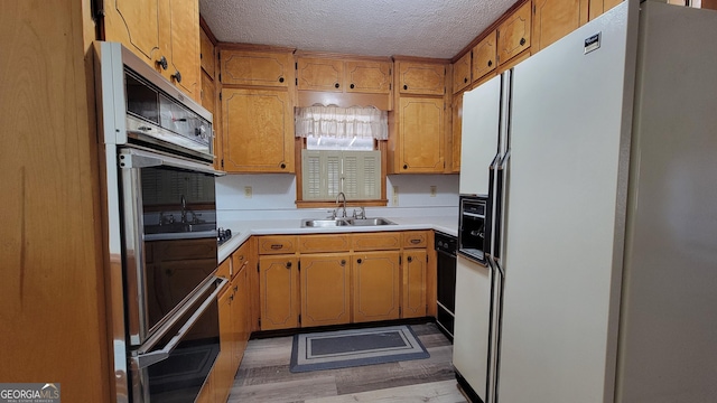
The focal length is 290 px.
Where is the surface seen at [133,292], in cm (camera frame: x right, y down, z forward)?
(-52, 21, 68)

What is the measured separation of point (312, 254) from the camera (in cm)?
238

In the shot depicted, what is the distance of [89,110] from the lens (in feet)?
2.06

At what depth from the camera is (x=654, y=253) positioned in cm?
92

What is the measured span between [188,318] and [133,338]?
0.82ft

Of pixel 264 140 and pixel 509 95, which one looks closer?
pixel 509 95

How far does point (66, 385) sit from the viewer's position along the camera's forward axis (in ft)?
2.16

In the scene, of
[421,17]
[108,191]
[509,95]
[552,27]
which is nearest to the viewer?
[108,191]

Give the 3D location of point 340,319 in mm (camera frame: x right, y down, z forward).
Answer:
(-153, 979, 2439)

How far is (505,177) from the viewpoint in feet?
4.36

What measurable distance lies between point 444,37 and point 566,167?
5.87ft

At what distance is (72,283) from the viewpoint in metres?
0.64

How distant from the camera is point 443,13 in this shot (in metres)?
2.03

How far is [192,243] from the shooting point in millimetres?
1003

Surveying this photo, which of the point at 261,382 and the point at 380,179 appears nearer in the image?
the point at 261,382

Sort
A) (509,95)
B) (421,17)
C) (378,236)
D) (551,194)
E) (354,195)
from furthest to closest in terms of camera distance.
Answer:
1. (354,195)
2. (378,236)
3. (421,17)
4. (509,95)
5. (551,194)

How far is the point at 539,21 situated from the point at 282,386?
8.88 feet

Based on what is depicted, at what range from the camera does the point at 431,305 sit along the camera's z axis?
255 centimetres

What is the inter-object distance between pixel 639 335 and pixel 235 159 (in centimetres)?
263

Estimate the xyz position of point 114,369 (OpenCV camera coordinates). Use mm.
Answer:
(-562, 389, 680)

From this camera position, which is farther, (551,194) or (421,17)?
(421,17)

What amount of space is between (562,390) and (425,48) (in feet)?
8.25

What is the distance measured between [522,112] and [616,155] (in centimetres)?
44
